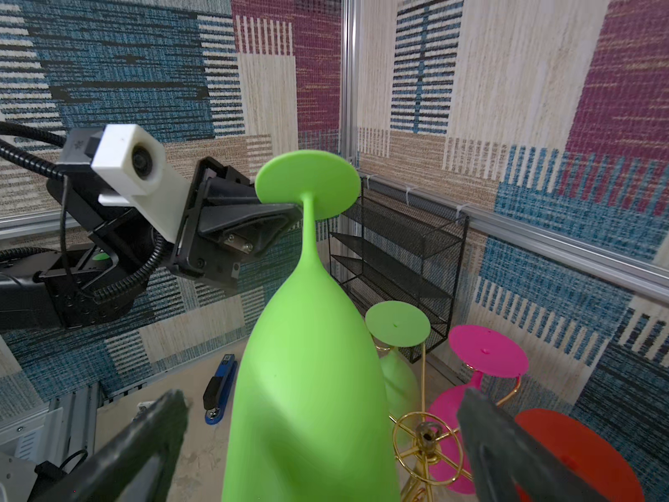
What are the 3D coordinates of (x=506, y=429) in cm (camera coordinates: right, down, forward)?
(4.6, 4.4, 7.7)

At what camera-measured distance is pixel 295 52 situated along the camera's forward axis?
0.659 metres

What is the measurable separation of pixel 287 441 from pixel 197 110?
65.2 cm

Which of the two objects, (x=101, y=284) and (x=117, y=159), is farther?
(x=101, y=284)

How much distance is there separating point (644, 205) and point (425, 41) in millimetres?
435

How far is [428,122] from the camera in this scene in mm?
604

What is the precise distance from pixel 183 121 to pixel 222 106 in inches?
3.45

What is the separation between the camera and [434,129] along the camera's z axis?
59.7cm

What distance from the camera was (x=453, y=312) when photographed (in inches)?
27.23

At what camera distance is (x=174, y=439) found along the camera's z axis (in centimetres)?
8.7

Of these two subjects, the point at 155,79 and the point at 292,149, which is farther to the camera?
the point at 292,149

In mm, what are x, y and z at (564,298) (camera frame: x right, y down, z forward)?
(387, 74, 494)

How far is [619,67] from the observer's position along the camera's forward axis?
1.193 ft

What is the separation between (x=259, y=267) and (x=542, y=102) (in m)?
0.700

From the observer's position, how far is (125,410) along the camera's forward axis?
0.607 meters

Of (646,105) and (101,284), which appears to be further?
(646,105)

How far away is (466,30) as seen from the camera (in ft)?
1.613

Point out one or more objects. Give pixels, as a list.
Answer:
- green wine glass [307,369]
